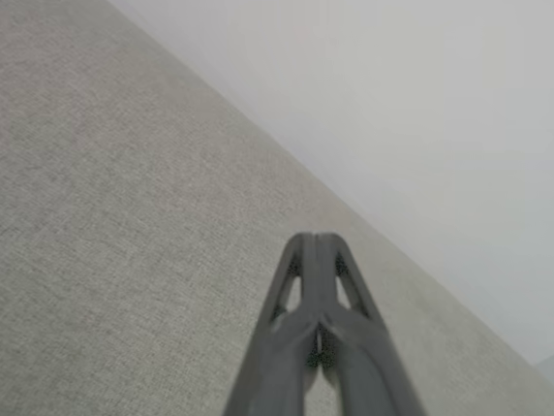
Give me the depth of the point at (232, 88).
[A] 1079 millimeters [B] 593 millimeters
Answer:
B
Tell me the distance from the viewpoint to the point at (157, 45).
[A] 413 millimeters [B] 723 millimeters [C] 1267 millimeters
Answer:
A
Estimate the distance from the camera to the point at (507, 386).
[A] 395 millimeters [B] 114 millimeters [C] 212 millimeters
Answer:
A
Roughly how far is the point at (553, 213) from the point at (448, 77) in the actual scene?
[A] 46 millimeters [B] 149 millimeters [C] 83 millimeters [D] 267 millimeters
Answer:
D
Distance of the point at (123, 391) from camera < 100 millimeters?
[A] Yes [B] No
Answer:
B
